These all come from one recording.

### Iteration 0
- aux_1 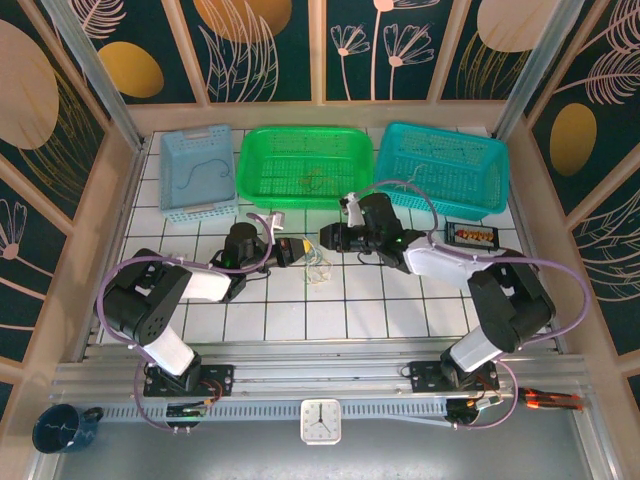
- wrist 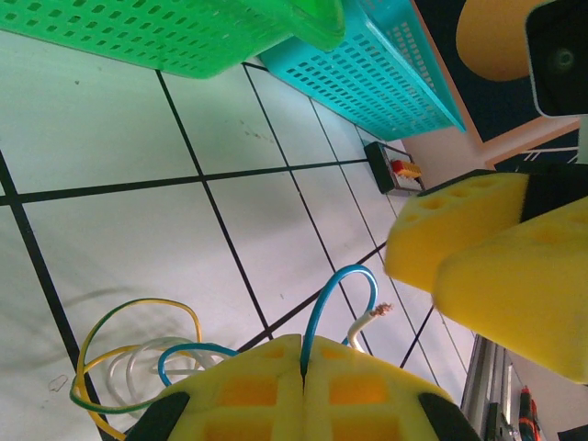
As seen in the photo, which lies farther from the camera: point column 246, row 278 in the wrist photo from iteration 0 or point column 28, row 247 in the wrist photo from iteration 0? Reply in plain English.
I think point column 246, row 278 in the wrist photo from iteration 0.


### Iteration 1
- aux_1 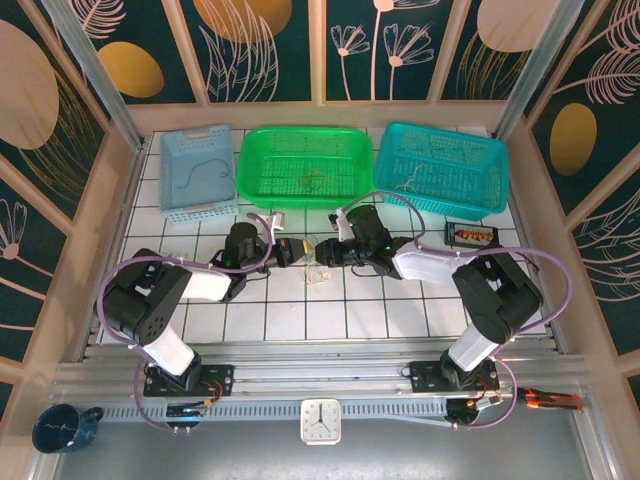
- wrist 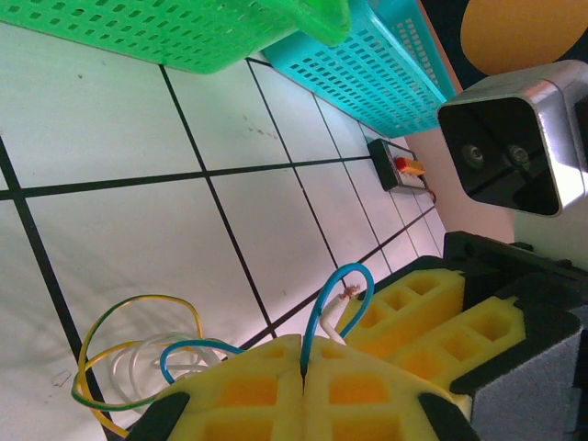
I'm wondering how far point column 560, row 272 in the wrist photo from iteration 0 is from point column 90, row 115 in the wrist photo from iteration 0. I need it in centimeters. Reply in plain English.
Straight line: 19.5 cm.

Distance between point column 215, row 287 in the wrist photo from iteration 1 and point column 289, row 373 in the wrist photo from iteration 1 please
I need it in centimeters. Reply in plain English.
Around 12.9 cm, point to point.

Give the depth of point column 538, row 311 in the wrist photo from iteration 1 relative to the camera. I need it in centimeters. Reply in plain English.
It's roughly 10.4 cm from the lens.

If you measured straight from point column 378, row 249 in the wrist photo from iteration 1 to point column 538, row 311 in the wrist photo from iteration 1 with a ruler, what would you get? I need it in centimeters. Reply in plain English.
It comes to 27.3 cm.

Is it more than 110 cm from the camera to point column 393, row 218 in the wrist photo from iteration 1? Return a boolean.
False

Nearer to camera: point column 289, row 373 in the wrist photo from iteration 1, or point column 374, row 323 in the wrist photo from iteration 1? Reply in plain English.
Point column 289, row 373 in the wrist photo from iteration 1 sits closer.

